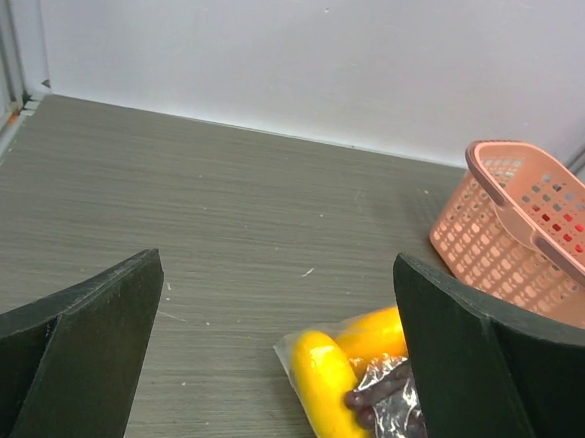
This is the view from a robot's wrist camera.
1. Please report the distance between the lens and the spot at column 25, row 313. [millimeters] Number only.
88
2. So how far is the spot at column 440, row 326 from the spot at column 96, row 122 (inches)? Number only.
26.5
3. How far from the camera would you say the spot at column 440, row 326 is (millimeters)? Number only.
106
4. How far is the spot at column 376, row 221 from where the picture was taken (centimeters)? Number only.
66.9
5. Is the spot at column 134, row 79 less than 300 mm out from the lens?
no
